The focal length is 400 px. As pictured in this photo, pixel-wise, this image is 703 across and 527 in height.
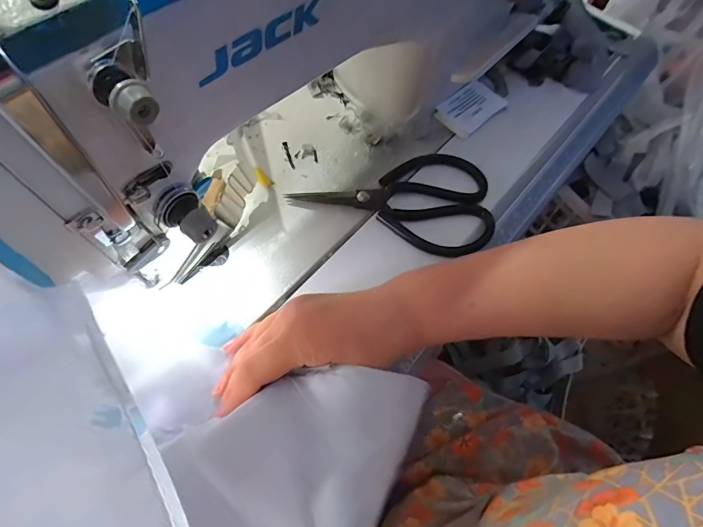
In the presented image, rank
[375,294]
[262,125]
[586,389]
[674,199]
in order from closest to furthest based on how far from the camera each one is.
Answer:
[375,294] < [262,125] < [674,199] < [586,389]

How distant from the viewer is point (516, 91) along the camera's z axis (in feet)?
1.565

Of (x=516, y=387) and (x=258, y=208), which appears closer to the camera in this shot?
(x=258, y=208)

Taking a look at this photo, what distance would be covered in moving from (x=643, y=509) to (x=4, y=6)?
0.332 m

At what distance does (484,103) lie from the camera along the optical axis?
0.423m

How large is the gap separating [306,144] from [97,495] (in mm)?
330

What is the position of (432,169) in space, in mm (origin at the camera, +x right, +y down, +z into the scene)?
(81, -94, 399)

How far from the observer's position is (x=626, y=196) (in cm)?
54.0

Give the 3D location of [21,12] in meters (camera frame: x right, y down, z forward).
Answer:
(-0.106, -0.080, 0.127)

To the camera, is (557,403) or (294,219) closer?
(294,219)

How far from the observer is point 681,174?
593mm

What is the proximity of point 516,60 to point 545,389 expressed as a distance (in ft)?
1.604

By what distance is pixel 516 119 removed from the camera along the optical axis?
0.504 metres

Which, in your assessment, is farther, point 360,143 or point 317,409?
point 360,143

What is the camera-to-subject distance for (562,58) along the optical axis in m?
0.453

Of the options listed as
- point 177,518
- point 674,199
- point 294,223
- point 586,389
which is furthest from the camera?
point 586,389

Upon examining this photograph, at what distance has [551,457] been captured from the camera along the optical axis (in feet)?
1.336

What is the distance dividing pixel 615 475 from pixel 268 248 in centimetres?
28.8

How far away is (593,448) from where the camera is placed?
17.00 inches

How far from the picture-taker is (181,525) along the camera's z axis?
0.141 meters

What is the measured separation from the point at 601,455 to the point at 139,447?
46.5 centimetres

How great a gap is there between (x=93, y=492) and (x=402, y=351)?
181 mm

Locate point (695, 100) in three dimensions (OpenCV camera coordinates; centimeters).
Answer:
(56.1, -26.6, 64.7)
